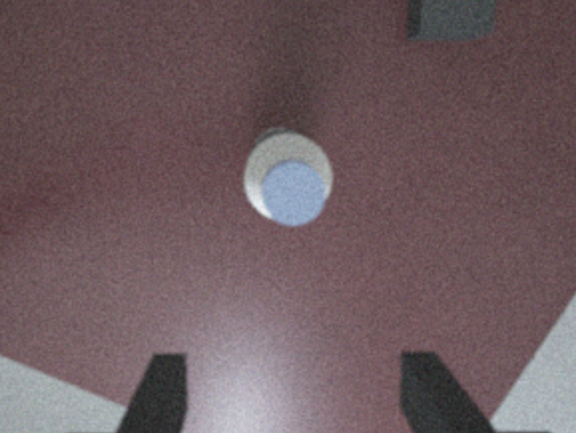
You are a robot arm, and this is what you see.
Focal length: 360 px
Point (224, 244) or the bottle: which one is nearer the fingertips?
bottle
